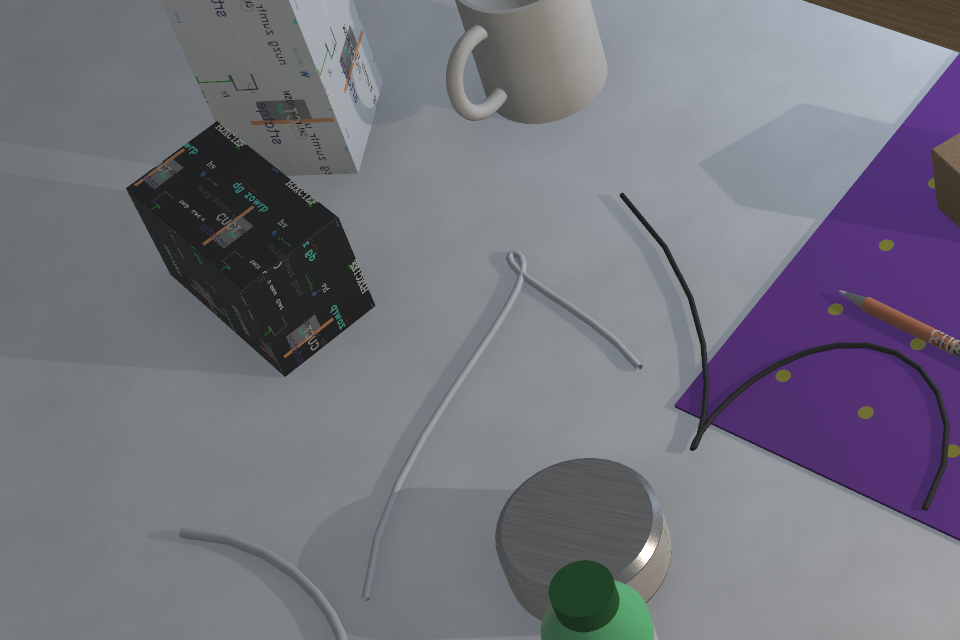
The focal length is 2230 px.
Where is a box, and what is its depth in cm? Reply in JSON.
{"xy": [252, 247], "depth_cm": 122.3}
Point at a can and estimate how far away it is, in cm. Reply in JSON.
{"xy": [582, 527], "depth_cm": 110.5}
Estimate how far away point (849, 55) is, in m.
1.320
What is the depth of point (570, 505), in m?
1.115
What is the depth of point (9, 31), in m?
1.522
